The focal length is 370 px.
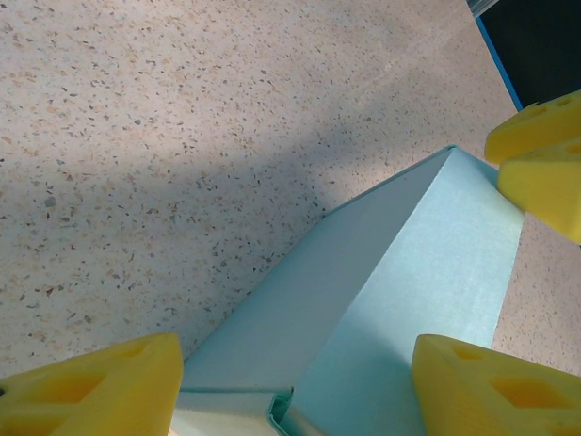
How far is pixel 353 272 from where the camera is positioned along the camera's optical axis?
0.12 metres

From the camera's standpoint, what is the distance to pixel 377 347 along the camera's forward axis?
0.10 meters

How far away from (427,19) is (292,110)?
348mm

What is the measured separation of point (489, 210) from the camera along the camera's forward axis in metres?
0.15

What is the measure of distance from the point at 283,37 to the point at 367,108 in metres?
0.10

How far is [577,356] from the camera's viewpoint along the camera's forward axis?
0.41 metres

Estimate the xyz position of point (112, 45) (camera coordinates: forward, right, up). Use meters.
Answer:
(0.205, -0.101, 0.097)

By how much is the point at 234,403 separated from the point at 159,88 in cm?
18.2

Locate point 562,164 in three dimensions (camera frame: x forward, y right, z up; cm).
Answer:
(13.5, 10.1, 2.0)

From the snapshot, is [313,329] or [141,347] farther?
[313,329]

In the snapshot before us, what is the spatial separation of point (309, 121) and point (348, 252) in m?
0.16

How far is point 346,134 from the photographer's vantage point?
11.89 inches

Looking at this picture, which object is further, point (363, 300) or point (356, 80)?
point (356, 80)

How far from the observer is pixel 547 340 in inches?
14.92

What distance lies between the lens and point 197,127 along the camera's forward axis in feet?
0.72

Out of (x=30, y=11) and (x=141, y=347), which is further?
(x=30, y=11)

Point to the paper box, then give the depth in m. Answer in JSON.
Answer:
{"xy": [404, 304], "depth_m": 0.107}

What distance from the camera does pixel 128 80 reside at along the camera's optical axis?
0.20 metres
